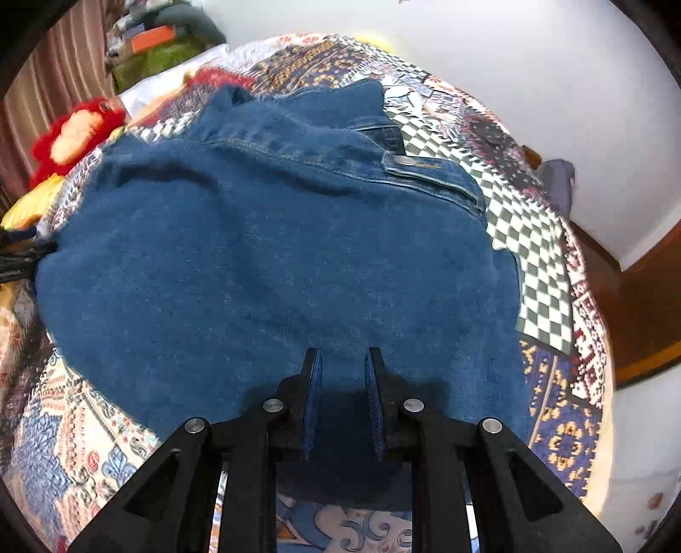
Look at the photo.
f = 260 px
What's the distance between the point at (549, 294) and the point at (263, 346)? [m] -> 0.25
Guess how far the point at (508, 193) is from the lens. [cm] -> 25
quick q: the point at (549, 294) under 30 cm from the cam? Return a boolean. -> True
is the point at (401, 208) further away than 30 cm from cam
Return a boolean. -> False
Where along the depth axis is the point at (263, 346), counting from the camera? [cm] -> 11
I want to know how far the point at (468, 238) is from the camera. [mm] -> 147
